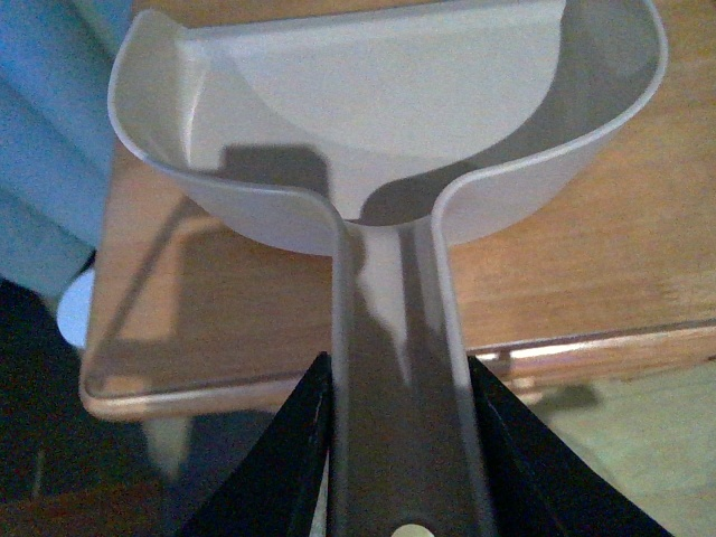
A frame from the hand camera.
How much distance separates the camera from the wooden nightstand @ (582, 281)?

18.3 centimeters or so.

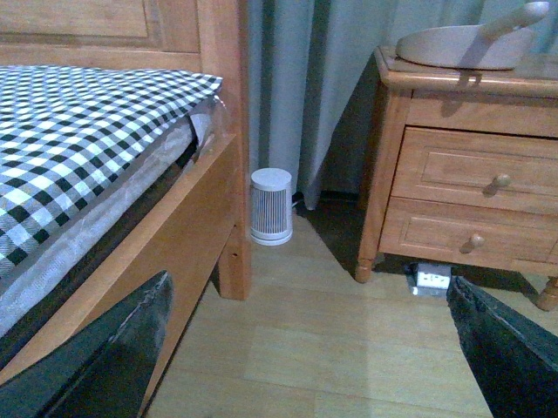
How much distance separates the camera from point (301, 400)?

62.1 centimeters or so.

